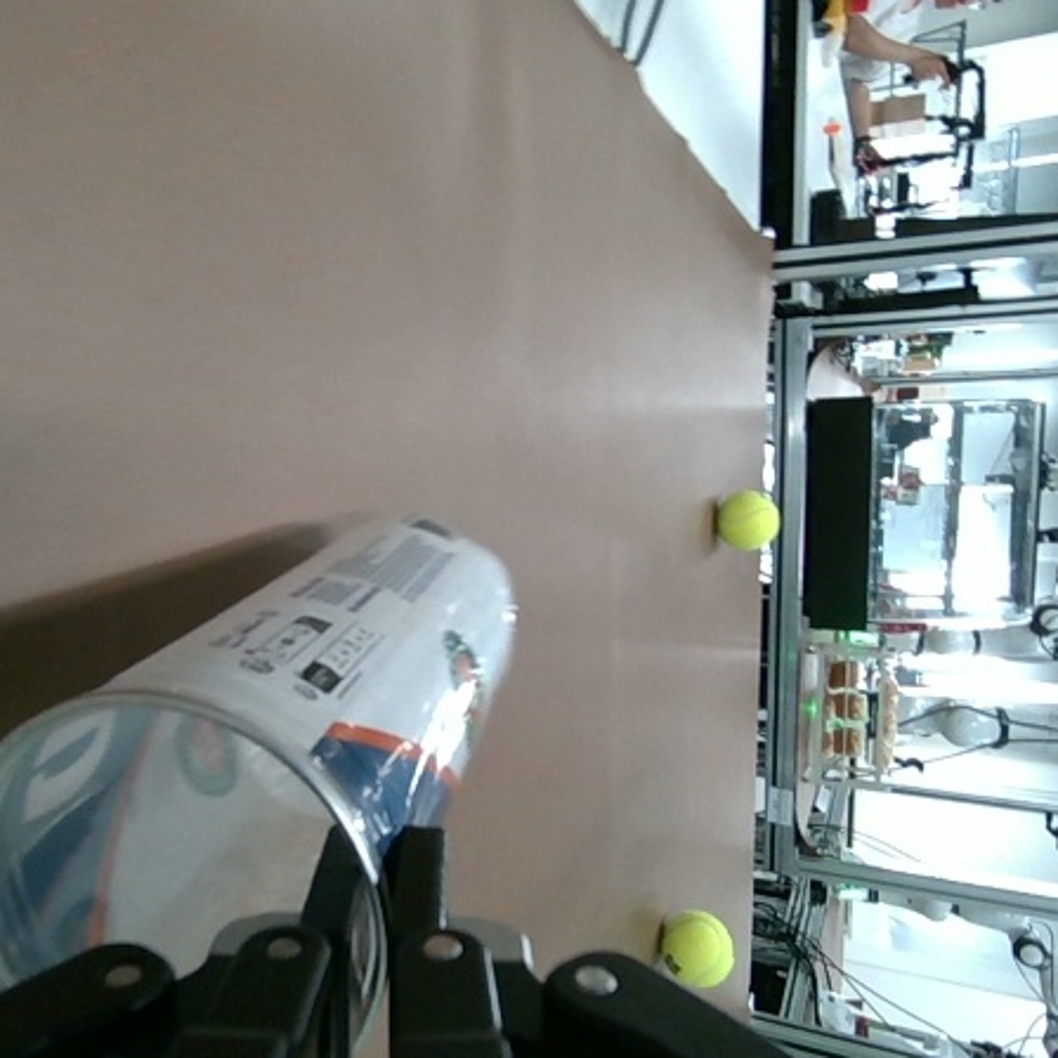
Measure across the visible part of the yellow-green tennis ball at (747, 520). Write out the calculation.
Actual size ≈ 6.7 cm
Opposite edges: (747, 490), (747, 549)
Size in pixels = 549 - 490 = 59 px
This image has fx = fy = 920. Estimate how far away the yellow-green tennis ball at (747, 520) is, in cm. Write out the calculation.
Depth = focal length · actual size / size in pixels = 920 · 6.7 / 59 = 104.5 cm
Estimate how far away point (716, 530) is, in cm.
105.0
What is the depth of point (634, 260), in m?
0.700
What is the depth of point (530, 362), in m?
0.515
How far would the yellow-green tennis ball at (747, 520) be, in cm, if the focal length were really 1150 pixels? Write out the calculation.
Depth = focal length · actual size / size in pixels = 1150 · 6.7 / 59 = 130.6 cm
